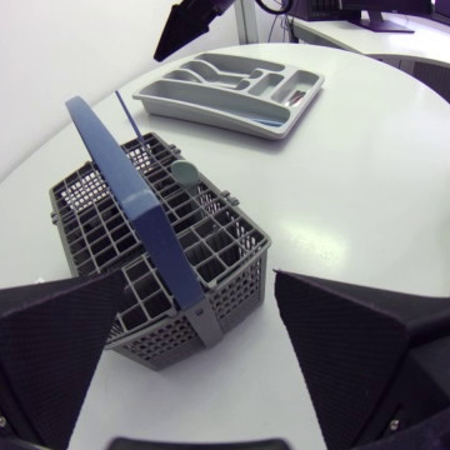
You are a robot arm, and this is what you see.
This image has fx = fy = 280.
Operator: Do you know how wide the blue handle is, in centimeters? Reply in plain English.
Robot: The width across the blue handle works out to 1.5 cm.
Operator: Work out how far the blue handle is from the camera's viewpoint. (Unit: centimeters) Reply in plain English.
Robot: Seen from the camera, the blue handle lies at a depth of 12.7 cm.
